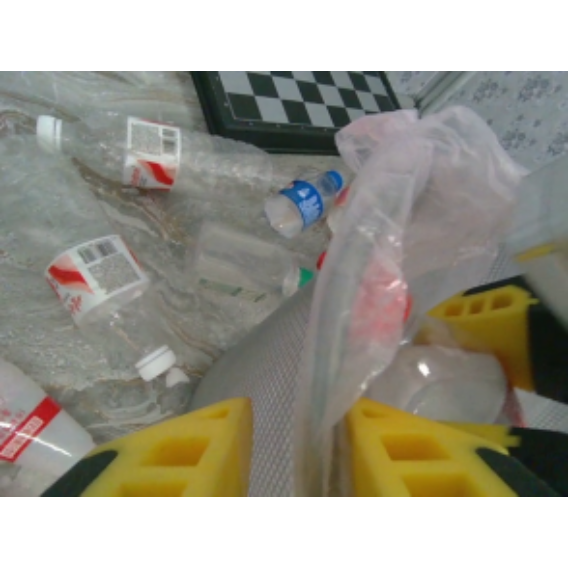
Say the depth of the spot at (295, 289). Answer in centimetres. ~37.6 centimeters
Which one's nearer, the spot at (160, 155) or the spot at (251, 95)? the spot at (160, 155)
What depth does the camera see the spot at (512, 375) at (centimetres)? ~17.5 centimeters
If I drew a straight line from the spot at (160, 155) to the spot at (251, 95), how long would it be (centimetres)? ~18.2 centimeters
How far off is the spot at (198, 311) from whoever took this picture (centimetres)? ~36.3 centimeters
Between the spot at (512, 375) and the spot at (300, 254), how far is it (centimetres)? ~30.5 centimeters
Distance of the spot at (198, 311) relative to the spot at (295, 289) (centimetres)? ~10.4 centimeters
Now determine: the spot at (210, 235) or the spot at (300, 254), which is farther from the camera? the spot at (300, 254)
